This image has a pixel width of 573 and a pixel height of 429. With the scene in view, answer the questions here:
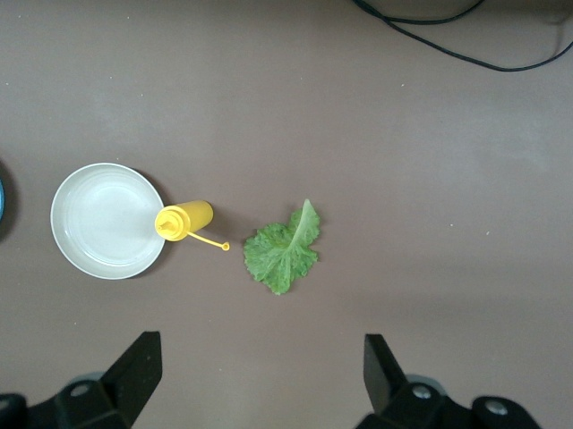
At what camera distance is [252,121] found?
57.9cm

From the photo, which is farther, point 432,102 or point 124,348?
point 124,348

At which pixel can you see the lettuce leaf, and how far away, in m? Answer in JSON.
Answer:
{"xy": [286, 249], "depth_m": 0.587}

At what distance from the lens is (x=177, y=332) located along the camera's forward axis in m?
0.627

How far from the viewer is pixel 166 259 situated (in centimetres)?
61.1

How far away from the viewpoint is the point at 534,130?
572mm

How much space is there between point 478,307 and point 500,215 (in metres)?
0.166

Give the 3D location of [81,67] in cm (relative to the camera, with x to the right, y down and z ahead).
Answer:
(-34.5, -24.9, 57.3)

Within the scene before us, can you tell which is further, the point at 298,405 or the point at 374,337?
the point at 298,405

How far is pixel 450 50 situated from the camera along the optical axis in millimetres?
559

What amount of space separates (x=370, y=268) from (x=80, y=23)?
637 mm

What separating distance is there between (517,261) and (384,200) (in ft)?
0.852

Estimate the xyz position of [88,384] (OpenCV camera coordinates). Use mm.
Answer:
(-65, 55, 111)

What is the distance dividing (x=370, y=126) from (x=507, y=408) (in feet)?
1.735

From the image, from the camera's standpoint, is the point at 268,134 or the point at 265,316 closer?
the point at 268,134

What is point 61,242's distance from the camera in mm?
588

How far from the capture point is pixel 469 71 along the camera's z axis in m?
0.562

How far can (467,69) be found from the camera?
1.844 ft
